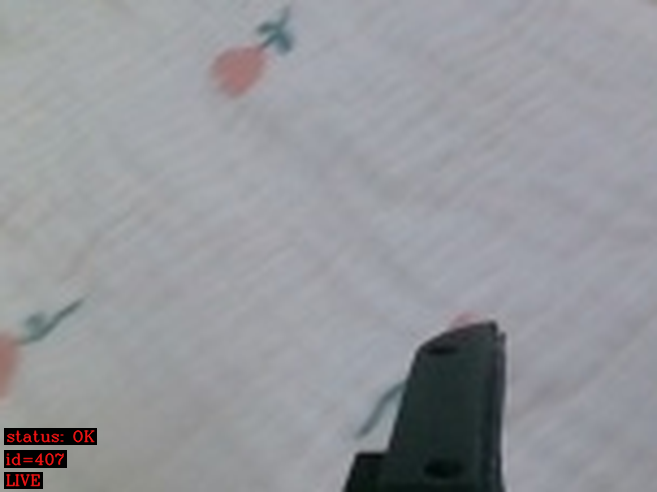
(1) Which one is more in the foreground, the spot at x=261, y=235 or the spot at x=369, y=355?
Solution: The spot at x=369, y=355
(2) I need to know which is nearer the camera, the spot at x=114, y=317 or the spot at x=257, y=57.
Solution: The spot at x=114, y=317
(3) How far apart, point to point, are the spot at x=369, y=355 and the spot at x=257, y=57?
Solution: 0.096 meters
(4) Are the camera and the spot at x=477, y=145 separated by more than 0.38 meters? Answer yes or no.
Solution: No
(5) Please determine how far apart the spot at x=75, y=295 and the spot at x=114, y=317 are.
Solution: 0.012 meters
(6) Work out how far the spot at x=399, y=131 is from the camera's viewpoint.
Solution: 0.209 meters
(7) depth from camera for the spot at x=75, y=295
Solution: 0.210 meters
